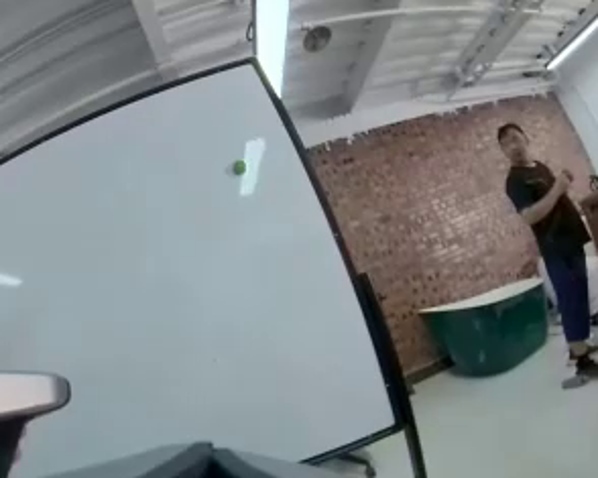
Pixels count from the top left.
### Give a pixel on the magnet, and its distance along the optical axis in cm. If it isn't there, say 'unknown'.
238,169, 66 centimetres

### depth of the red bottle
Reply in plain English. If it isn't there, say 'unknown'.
unknown

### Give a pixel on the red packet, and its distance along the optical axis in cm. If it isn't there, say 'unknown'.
unknown

